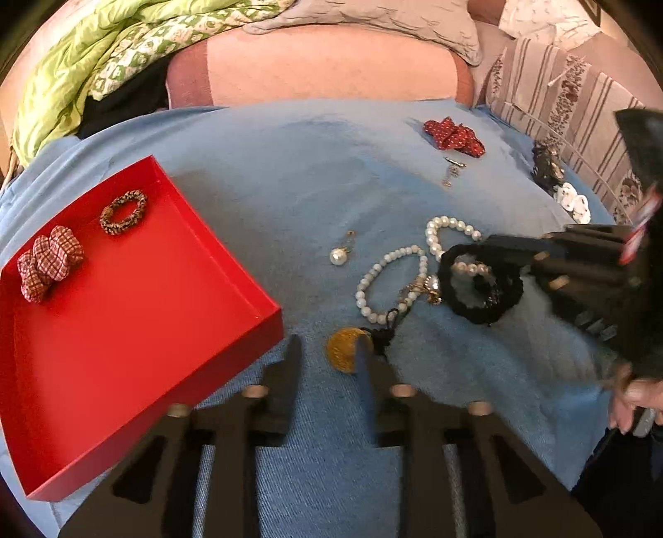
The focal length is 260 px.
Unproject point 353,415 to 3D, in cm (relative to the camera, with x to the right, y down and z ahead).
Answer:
(1.2, 7.2, 11.9)

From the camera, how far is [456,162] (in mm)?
295

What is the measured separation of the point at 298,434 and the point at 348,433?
0.084 ft

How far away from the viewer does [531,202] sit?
0.27m

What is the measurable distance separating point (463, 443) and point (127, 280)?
21.8cm

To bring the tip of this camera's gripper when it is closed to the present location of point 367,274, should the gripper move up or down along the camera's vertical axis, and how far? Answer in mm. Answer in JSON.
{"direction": "up", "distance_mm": 37}

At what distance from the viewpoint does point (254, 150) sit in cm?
26.8

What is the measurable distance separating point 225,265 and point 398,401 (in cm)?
12.6

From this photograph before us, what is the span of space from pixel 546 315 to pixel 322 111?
1.394 ft

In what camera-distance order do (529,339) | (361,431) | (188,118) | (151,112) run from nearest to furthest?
1. (361,431)
2. (529,339)
3. (188,118)
4. (151,112)

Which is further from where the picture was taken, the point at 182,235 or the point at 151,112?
the point at 151,112

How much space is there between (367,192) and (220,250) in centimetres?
15.0

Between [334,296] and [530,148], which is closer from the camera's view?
[334,296]

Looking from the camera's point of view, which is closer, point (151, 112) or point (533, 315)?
point (533, 315)

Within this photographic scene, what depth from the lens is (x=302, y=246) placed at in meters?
0.18

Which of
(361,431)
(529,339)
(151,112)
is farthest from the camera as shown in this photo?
(151,112)

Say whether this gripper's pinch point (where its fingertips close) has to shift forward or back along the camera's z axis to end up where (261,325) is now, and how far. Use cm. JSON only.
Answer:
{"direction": "back", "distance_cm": 1.8}

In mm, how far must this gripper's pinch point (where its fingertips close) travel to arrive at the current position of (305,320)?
27

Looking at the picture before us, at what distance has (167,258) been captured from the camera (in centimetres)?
16.5

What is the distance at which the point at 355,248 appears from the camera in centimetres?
18.8

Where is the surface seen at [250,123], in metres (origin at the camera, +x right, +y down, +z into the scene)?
(-0.120, -0.230, 0.321)

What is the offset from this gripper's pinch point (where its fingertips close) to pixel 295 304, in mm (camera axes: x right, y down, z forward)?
(-21, -18, 27)

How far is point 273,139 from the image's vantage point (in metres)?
0.29

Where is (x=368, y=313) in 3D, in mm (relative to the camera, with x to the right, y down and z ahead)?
(24, 23, 154)

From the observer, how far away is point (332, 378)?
130mm

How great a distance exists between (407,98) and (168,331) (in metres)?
0.68

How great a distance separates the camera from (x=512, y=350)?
142 millimetres
